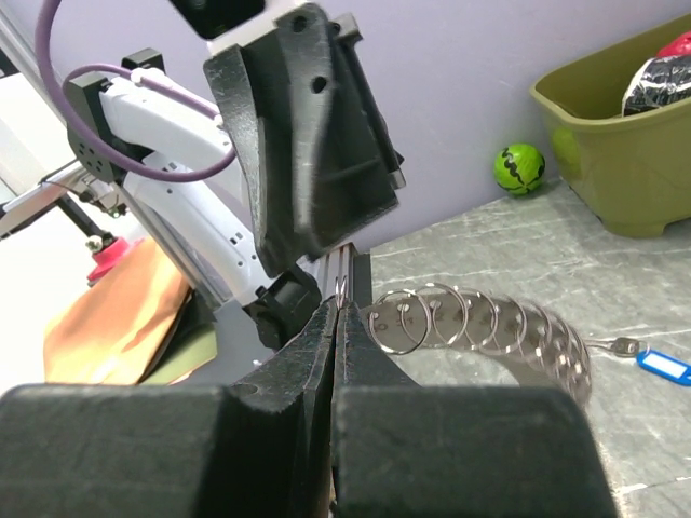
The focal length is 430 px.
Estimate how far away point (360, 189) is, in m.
0.20
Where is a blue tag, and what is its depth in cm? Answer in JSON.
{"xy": [663, 367], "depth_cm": 37.8}
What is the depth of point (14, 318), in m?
1.54
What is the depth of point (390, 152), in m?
0.22
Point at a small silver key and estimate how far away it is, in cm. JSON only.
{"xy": [621, 346], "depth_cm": 41.5}
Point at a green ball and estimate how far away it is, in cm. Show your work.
Position in the image: (519, 167)
Edge pixels: (519, 142), (519, 196)
Size in pixels = 196 - 142 = 54 px
Physical size ≈ 8.8 cm
Depth = focal length · physical size / size in pixels = 430 · 8.8 / 54 = 70.1 cm
